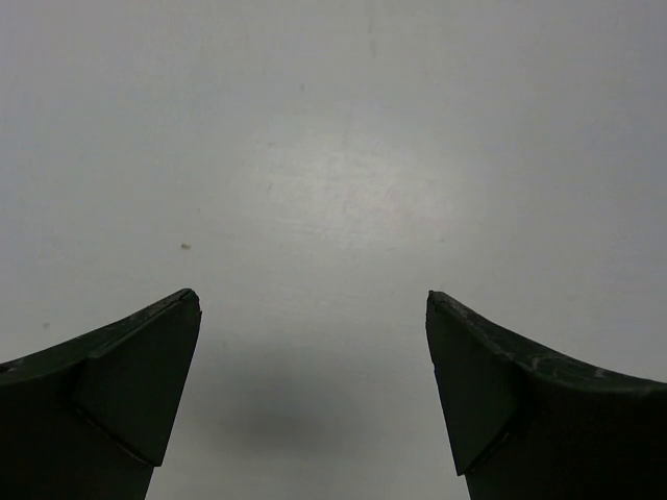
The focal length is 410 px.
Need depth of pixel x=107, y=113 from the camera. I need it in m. 0.314 metres
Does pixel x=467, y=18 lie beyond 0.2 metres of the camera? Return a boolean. true
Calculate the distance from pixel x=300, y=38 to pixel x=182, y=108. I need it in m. 0.107 metres
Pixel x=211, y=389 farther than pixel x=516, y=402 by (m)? 0.232 metres
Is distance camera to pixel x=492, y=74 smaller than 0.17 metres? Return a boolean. false
